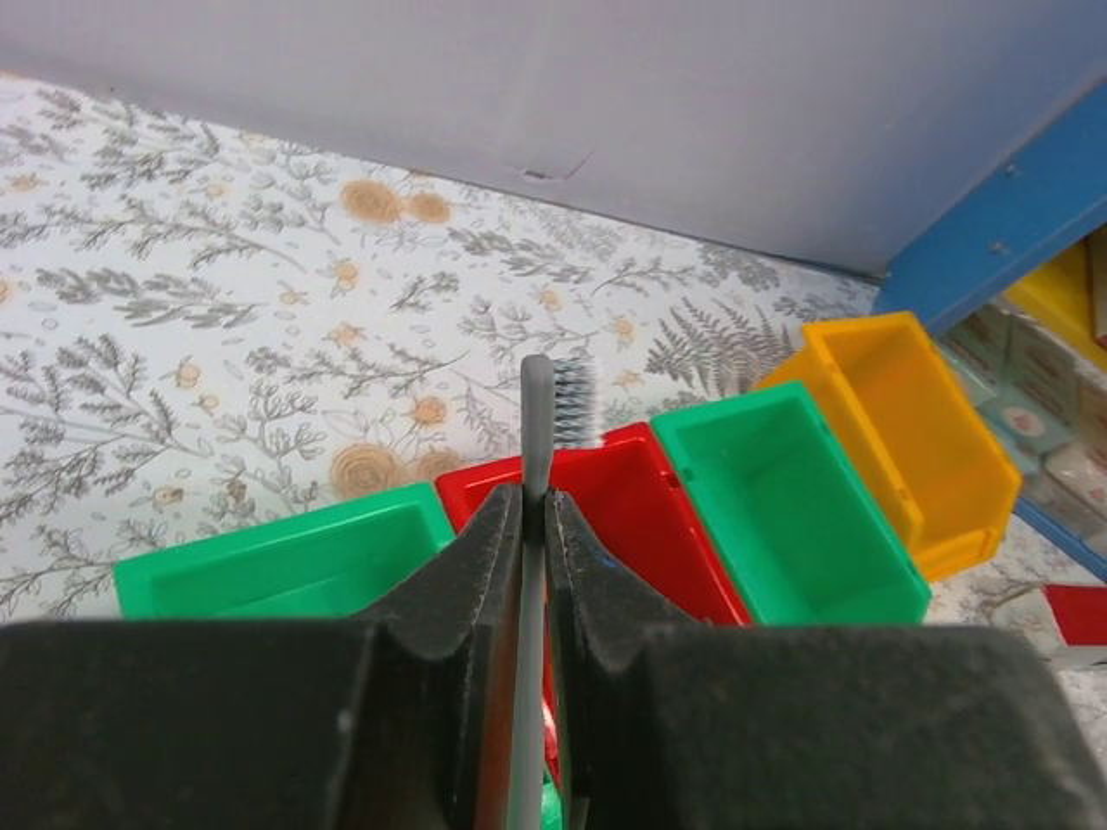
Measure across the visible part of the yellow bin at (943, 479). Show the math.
True span: about 20.1 cm
Edges: (812, 324), (1001, 540)
Span in the image = sqrt((1001 - 812)^2 + (540 - 324)^2) = 287 px
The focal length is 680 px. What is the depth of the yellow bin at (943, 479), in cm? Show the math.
Distance = focal length * true span / span in the image = 680 * 20.1 / 287 = 47.6 cm
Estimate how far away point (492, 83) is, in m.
0.460
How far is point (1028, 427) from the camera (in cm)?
52.0
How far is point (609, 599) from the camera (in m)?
0.085
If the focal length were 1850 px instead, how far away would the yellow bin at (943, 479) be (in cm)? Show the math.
Distance = focal length * true span / span in the image = 1850 * 20.1 / 287 = 129.6 cm
